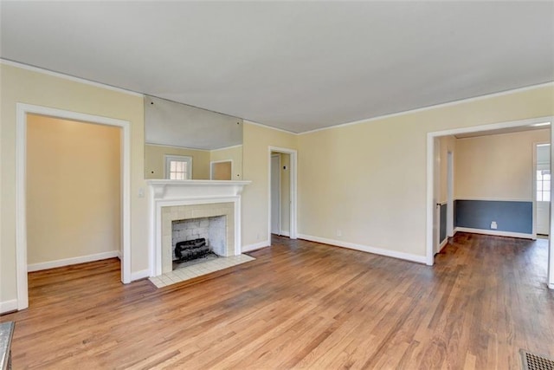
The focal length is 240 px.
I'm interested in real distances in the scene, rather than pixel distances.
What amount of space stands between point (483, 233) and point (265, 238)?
5.49 meters

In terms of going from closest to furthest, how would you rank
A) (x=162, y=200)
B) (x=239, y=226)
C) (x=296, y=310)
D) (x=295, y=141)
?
(x=296, y=310), (x=162, y=200), (x=239, y=226), (x=295, y=141)

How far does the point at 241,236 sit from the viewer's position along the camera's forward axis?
449 cm

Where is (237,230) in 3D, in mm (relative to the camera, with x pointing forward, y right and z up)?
(4418, -719, -822)

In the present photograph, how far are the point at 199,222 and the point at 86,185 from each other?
1.91m

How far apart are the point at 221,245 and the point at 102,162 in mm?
2489

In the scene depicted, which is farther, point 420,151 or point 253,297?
point 420,151

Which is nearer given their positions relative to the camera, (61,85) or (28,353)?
(28,353)

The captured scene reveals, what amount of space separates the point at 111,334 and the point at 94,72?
2620 mm

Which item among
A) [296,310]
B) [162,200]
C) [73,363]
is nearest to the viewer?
[73,363]

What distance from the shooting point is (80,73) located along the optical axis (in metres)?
2.64

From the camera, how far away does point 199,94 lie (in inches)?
129

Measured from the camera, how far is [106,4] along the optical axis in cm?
164

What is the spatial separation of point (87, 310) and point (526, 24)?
4631 mm

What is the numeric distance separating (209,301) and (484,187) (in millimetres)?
6934

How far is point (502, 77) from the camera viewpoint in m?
2.75

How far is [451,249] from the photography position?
4762mm

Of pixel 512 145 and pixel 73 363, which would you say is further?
pixel 512 145

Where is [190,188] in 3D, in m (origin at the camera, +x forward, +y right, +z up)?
(3.76, -1.35, -0.05)

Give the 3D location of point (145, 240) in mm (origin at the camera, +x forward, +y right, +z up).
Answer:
(3344, -1812, -766)

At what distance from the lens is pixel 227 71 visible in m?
2.61

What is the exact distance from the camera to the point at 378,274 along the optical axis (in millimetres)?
3457

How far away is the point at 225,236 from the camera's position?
4.30 m
